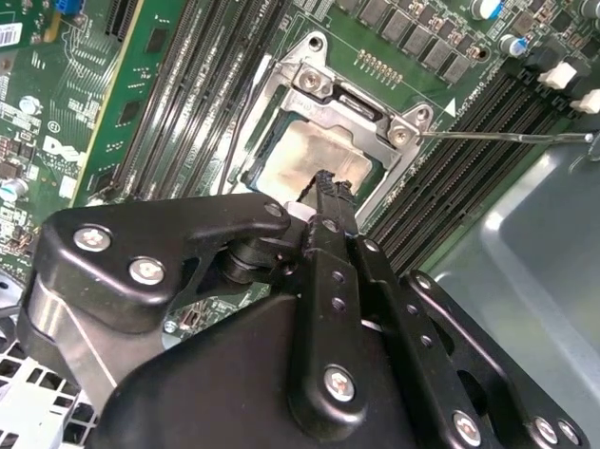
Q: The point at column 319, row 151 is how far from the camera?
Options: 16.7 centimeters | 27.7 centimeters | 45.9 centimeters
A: 16.7 centimeters
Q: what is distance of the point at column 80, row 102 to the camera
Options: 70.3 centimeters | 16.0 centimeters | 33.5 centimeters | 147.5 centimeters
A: 16.0 centimeters
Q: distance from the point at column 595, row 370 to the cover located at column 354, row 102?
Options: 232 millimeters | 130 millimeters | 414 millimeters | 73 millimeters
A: 130 millimeters
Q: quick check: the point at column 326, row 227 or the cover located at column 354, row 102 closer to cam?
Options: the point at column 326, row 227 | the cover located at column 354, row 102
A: the point at column 326, row 227
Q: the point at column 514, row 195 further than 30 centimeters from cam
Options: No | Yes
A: No
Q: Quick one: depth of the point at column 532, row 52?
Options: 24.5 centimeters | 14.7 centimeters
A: 14.7 centimeters
